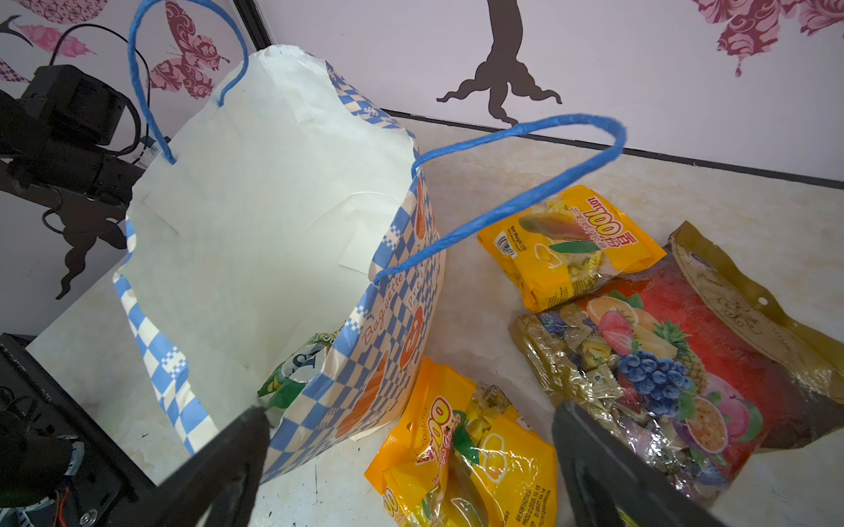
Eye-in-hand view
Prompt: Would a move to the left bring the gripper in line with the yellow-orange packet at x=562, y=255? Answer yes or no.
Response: no

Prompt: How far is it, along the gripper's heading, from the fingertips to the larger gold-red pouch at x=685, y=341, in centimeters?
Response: 16.0 centimeters

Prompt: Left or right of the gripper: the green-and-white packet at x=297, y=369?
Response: left

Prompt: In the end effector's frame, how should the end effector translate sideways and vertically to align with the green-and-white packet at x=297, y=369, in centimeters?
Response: 10.8 centimeters left and 14.3 centimeters down

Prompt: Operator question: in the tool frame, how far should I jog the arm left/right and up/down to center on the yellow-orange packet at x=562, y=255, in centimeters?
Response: 18.2 centimeters right and 7.4 centimeters down

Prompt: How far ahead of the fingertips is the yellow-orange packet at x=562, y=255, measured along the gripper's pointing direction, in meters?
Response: 0.244 meters

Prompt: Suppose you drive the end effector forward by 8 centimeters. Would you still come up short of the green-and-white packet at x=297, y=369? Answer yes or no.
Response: yes

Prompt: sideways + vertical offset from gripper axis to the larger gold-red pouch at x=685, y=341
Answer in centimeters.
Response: 27.7 centimeters right and 12.1 centimeters down

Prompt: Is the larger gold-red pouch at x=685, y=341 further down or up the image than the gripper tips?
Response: up

